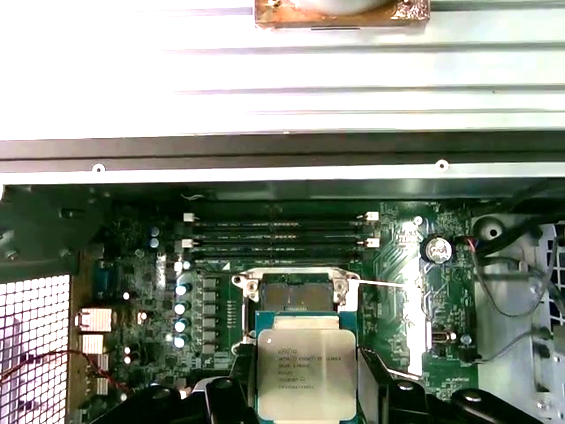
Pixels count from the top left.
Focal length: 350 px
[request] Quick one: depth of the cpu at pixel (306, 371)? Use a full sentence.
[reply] Along the camera's viewing axis, the cpu at pixel (306, 371) is 151 mm out.
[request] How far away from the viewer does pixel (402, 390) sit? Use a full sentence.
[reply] From the lens, pixel (402, 390) is about 106 mm away.
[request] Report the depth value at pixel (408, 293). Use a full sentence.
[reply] The range from the camera to pixel (408, 293) is 235 mm.
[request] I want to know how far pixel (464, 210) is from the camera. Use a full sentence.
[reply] Pixel (464, 210) has a depth from the camera of 283 mm.
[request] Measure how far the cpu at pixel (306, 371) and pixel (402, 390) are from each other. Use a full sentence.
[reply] The segment joining the cpu at pixel (306, 371) and pixel (402, 390) has a length of 54 mm.
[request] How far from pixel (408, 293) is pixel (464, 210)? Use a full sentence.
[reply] Pixel (464, 210) and pixel (408, 293) sit about 98 mm from each other.
